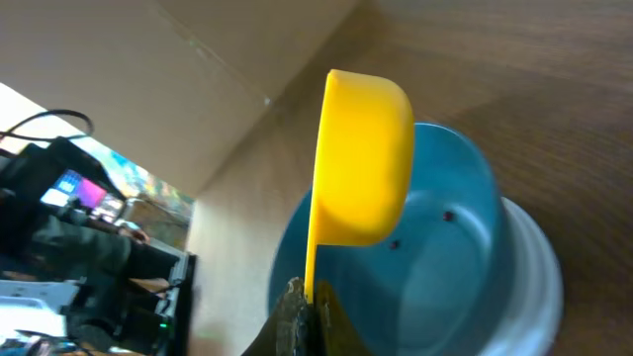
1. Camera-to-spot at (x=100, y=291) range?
0.467 m
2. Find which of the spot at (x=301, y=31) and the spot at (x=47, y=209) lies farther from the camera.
The spot at (x=301, y=31)
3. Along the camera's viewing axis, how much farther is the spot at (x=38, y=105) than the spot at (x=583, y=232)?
0.622 m
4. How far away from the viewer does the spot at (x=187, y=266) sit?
0.673 m
